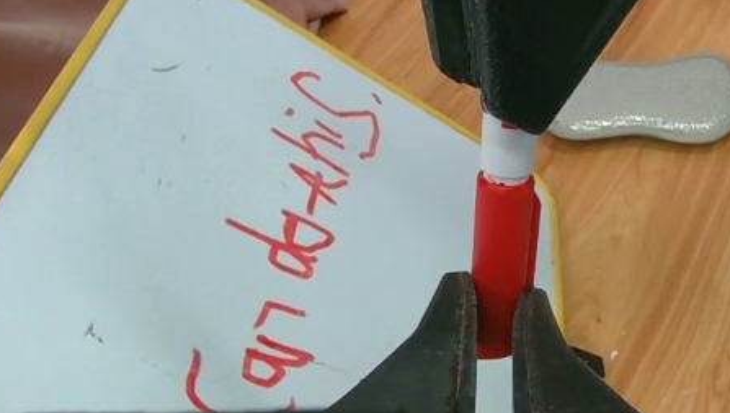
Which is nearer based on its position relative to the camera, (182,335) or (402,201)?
(182,335)

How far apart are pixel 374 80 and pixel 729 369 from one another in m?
0.26

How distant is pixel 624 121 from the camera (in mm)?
493

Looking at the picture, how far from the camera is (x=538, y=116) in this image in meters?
0.11

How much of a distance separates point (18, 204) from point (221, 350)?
0.09m

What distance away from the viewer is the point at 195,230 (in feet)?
0.99

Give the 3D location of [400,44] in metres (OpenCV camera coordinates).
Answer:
(0.037, -0.156, 0.687)

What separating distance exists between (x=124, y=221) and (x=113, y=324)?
0.04m

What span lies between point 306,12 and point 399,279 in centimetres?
44.3

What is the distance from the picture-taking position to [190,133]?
1.071 feet

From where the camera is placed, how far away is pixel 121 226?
287 millimetres

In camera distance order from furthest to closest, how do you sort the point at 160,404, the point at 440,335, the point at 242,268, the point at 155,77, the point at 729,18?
the point at 729,18
the point at 155,77
the point at 242,268
the point at 160,404
the point at 440,335

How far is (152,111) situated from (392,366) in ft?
0.83

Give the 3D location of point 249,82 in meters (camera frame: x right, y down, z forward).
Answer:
(-0.054, -0.061, 0.362)

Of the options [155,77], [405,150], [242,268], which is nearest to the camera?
[242,268]

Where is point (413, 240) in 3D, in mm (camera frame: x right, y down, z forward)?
(26, 18, 365)

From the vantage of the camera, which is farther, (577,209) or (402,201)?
(577,209)

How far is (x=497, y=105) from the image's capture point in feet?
0.36

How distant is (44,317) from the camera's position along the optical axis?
0.25 metres

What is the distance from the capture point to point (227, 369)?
0.28 m

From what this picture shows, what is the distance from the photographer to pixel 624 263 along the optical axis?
0.43m

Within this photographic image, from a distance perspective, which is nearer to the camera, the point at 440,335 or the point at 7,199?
the point at 440,335

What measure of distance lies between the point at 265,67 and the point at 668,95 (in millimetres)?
297
